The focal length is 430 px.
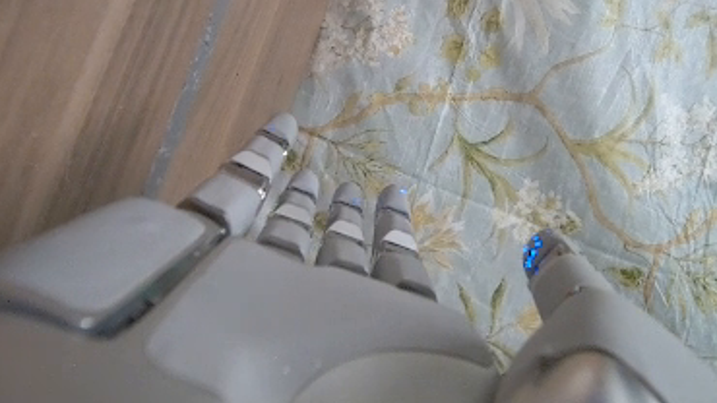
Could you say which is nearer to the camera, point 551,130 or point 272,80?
point 272,80

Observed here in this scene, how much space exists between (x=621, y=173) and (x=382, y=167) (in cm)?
28.3

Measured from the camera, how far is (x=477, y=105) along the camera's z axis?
0.502 meters

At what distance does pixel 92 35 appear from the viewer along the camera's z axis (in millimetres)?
162

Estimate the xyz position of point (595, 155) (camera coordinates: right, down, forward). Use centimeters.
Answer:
(28.1, -5.0, 49.3)

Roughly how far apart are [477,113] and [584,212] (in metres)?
0.168

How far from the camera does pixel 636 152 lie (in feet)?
1.615

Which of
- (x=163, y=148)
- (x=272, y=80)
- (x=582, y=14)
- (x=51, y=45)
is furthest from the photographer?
(x=582, y=14)

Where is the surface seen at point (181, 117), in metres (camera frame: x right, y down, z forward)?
(-0.102, -0.046, 0.253)

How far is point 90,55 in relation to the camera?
0.165 m

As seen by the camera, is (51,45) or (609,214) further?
(609,214)

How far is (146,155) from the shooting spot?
23.2cm

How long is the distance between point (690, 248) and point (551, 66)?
10.52 inches

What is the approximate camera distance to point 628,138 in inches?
19.29

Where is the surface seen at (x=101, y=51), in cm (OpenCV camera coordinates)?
(-10.0, -5.5, 17.1)

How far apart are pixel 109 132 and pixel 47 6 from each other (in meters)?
0.063

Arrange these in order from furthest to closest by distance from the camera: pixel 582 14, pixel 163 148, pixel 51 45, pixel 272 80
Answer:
1. pixel 582 14
2. pixel 272 80
3. pixel 163 148
4. pixel 51 45

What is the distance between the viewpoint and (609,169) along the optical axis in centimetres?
49.4

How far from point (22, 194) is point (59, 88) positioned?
0.123 feet

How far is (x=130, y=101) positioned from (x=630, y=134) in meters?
0.516

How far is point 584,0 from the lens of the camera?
0.471 m

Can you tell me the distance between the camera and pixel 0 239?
0.159 m
